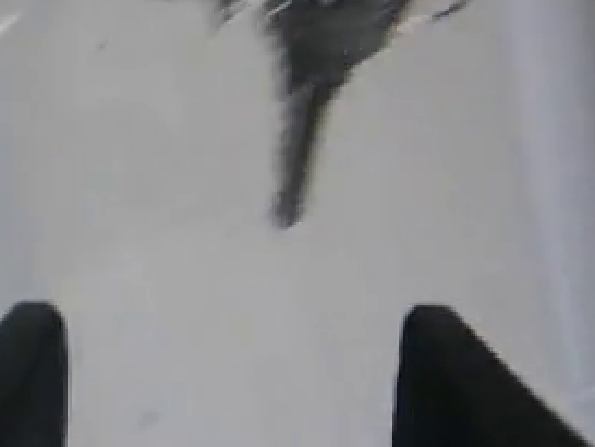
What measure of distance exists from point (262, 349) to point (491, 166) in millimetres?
86

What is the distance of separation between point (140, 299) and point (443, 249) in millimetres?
90

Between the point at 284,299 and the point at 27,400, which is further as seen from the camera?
the point at 284,299

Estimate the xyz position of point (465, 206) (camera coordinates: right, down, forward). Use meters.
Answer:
(0.049, -0.005, 0.320)

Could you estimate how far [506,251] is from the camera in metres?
0.327

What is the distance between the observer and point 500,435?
92mm

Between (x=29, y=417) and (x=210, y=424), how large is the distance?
0.214 metres

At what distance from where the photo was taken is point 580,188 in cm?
32.8

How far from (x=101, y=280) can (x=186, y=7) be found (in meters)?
0.077

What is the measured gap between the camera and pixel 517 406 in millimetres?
97

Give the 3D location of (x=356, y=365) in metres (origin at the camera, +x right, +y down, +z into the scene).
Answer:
(0.017, 0.040, 0.319)

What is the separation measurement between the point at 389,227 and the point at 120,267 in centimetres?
7.8

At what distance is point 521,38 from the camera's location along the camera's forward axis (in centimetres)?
31.4

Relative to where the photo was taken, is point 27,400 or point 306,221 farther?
point 306,221

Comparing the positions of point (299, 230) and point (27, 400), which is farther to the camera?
point (299, 230)

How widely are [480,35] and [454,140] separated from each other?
0.031 m

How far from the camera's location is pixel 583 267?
1.092 ft

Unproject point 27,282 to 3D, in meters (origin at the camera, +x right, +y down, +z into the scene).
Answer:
(-0.071, 0.015, 0.285)

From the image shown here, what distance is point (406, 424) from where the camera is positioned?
0.380 feet

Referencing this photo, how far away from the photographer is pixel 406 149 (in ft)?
1.021

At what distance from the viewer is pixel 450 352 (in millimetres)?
107
